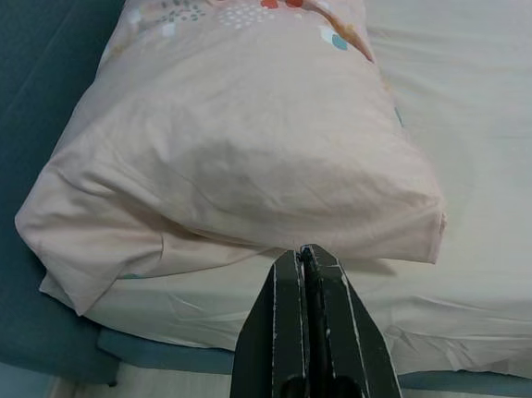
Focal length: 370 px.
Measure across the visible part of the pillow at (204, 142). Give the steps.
True size ≈ 33.8 cm
Endpoints: (45, 166), (396, 115)
Size in the image = √((396 − 45)² + (166 − 115)²) = 355 px
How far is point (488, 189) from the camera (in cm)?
41.6
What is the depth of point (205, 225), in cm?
36.4
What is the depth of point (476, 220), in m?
0.397
